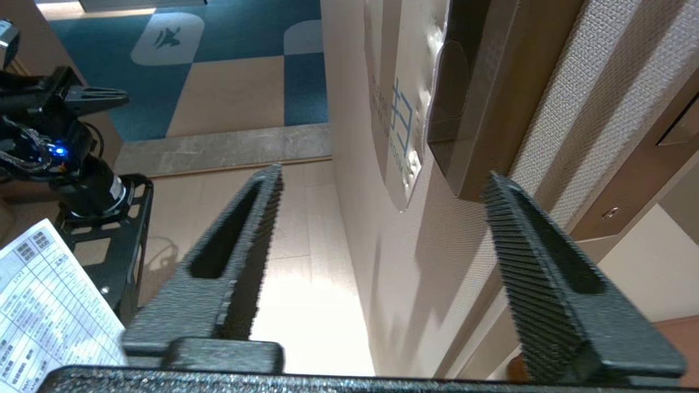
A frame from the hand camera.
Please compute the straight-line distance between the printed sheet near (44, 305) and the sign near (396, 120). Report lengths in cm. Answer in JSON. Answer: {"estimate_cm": 42.6}
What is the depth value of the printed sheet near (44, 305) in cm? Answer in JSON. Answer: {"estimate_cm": 36.7}
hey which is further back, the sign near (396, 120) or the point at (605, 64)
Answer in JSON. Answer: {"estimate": "sign near (396, 120)"}
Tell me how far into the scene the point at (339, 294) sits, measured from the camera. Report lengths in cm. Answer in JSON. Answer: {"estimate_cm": 106.0}
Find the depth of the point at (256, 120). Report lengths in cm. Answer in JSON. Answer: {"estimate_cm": 170.8}
